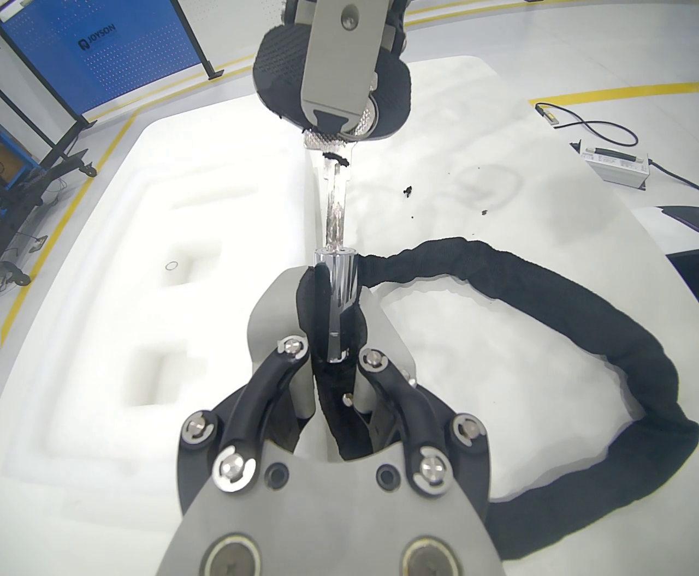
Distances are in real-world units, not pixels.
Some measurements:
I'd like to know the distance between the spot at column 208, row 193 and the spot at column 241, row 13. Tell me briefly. 292.6 centimeters
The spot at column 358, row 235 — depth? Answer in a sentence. The camera is 24.4 centimeters from the spot at column 358, row 235.
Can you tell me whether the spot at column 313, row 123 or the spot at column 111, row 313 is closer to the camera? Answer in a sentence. The spot at column 313, row 123 is the nearer one.
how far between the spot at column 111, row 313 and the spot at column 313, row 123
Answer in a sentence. It's about 21.7 centimeters.
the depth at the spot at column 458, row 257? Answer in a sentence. I'd say 19.2 centimeters.
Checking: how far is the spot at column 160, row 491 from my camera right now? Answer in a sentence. It's roughly 12.4 centimeters from the lens.
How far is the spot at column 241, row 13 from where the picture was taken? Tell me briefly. 201.0 centimeters.
